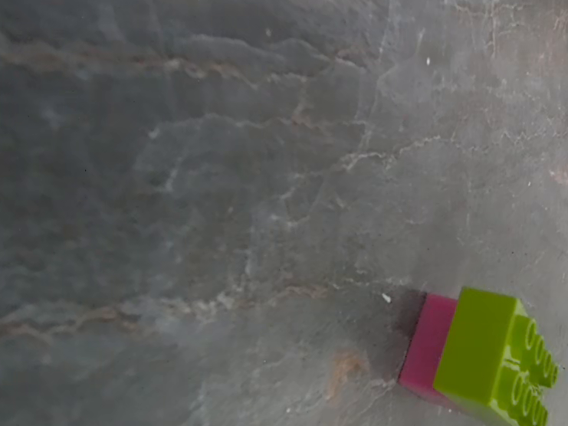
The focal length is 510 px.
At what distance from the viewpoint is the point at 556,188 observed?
30.9 cm

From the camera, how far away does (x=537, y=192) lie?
0.28 meters

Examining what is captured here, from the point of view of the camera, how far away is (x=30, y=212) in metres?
0.08

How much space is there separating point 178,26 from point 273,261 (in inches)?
1.92

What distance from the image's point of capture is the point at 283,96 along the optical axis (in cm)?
11.5

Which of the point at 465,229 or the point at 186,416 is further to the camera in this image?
the point at 465,229

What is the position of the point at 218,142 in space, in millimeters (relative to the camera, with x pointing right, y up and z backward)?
(-11, 12, -105)

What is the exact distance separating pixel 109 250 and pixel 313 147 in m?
0.05

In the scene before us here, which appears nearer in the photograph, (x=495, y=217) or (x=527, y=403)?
(x=527, y=403)

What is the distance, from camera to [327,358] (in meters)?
0.14

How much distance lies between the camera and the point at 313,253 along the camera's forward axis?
12.9cm

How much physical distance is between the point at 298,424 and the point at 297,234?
46mm

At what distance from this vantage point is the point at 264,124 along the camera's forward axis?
113 millimetres

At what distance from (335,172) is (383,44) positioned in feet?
0.12

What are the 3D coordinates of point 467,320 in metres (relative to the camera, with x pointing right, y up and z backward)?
(0.057, -0.032, -0.150)

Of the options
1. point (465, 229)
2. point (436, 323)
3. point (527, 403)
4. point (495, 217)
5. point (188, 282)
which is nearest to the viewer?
point (188, 282)

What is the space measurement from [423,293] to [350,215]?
0.06m

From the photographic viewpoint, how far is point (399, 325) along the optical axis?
168mm

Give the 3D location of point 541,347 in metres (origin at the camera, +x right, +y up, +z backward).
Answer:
(0.086, -0.043, -0.157)

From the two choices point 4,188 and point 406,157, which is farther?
point 406,157

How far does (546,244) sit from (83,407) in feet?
0.97

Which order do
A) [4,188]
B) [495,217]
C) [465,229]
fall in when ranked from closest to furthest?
[4,188] → [465,229] → [495,217]

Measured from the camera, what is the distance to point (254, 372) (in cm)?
11.9
